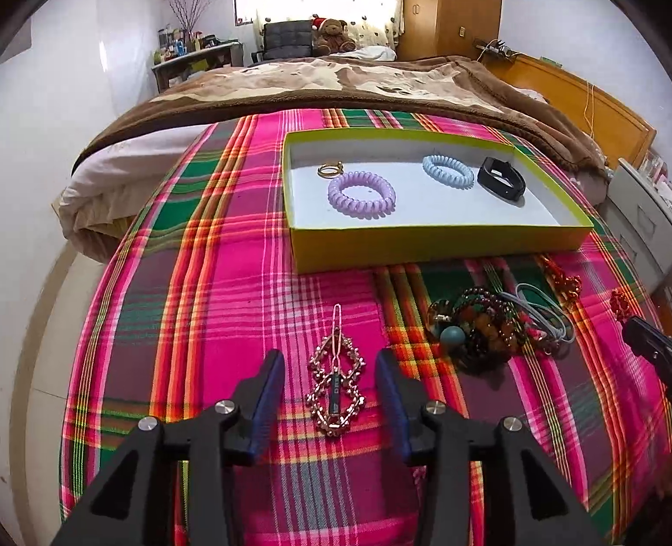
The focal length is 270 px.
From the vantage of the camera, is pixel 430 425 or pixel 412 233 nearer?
pixel 430 425

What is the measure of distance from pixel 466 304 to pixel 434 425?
2.88 inches

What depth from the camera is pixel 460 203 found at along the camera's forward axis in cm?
21.0

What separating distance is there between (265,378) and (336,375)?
3.8cm

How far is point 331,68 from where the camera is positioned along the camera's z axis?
1.031 meters

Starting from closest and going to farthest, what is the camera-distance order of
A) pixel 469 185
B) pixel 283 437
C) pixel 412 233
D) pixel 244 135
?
pixel 283 437 → pixel 412 233 → pixel 469 185 → pixel 244 135

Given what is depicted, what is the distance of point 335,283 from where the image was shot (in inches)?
6.05

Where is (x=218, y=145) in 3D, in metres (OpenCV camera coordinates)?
(-0.145, -0.162, 0.284)

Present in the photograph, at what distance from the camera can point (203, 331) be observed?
0.426 ft

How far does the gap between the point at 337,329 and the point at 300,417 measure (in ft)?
0.158

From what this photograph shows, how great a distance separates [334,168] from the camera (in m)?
0.236

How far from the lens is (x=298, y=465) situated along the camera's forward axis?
0.092 metres

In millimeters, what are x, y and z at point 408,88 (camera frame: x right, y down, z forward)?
(288, -728, 843)

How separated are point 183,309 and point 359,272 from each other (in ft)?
0.354

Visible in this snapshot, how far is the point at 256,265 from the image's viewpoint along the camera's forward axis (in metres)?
0.160

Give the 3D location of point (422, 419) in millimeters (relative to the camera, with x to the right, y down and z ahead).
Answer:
(28, 46, 72)

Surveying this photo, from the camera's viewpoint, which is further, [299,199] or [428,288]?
[299,199]

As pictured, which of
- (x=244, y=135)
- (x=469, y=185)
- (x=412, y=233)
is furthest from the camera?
(x=244, y=135)

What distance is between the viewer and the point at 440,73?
120.9cm

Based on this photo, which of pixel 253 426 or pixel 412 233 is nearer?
pixel 253 426

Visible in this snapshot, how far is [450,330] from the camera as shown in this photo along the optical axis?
4.88 inches

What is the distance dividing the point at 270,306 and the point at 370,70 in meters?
1.479

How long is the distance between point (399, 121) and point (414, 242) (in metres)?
0.292
